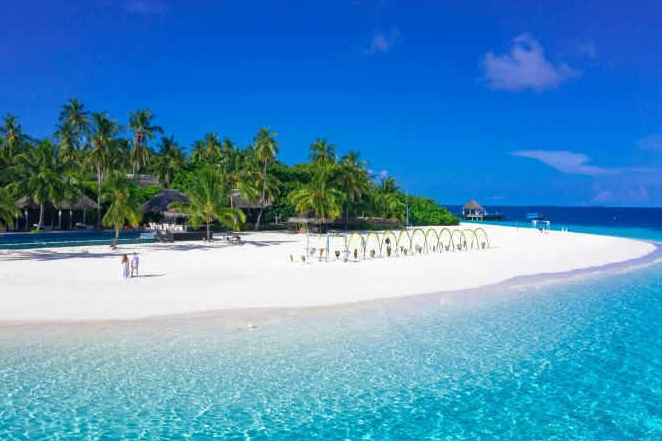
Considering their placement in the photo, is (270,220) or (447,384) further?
(270,220)

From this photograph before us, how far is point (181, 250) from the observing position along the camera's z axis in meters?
29.1

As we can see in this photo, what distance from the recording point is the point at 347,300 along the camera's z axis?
16997mm

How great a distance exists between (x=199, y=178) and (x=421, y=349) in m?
25.1

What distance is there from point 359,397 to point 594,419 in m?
3.96

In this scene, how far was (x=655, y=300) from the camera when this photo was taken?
60.4 feet

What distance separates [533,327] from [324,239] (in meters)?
24.4

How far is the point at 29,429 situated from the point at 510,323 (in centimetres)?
1167

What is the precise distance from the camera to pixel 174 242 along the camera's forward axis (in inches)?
1313

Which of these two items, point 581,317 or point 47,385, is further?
point 581,317

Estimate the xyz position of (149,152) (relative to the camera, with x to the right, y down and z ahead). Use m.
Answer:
(-21.87, -8.19, 63.91)

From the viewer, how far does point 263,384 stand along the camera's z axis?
32.6ft

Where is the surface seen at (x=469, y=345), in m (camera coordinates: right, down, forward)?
(3.32, 3.00, 12.49)

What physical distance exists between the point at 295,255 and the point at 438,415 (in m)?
19.4

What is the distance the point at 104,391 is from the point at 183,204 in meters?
26.6

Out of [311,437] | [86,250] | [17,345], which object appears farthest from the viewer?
[86,250]

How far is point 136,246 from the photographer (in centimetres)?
3043

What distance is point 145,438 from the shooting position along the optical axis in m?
7.87

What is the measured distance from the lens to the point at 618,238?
50.4 metres

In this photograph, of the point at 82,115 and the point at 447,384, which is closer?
the point at 447,384

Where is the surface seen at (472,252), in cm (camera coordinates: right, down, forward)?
(876, 199, 3230)

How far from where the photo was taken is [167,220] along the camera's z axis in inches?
1770

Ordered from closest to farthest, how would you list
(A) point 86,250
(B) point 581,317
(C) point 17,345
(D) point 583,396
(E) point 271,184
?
1. (D) point 583,396
2. (C) point 17,345
3. (B) point 581,317
4. (A) point 86,250
5. (E) point 271,184
